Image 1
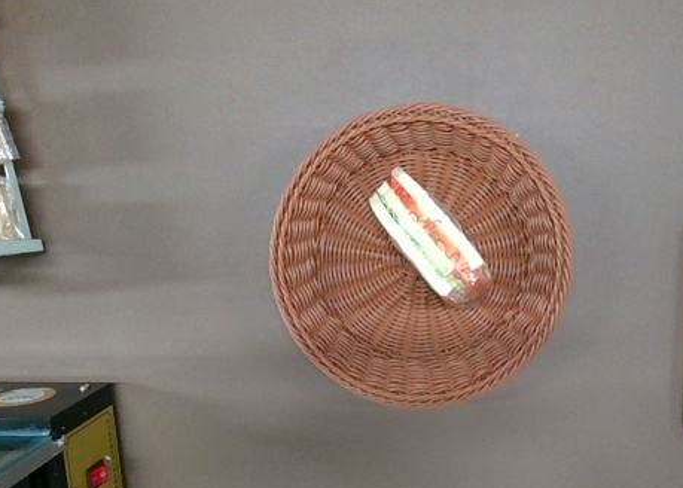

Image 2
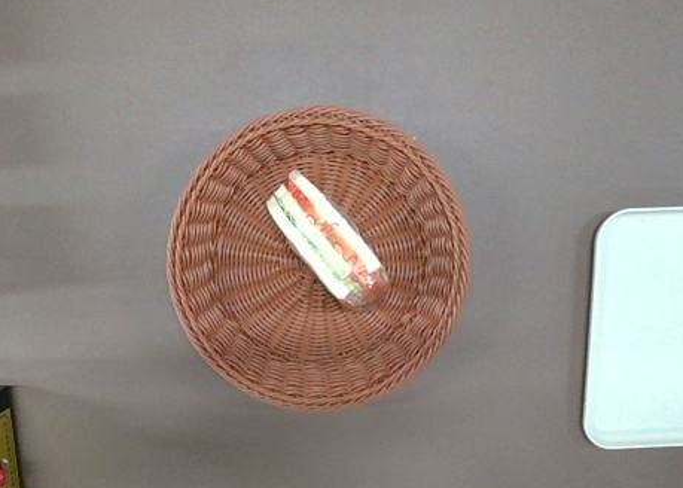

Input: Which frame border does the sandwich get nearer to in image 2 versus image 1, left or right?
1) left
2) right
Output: 1) left
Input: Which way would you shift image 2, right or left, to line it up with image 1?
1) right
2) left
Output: 1) right
